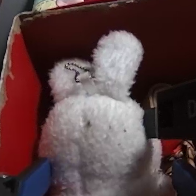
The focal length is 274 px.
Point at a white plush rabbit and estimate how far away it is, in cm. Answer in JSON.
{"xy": [97, 131], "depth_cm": 14.6}
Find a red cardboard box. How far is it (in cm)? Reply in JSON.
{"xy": [17, 88], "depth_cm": 16.3}
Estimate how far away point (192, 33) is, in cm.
20.0
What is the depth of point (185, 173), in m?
0.116
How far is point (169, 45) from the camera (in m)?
0.208
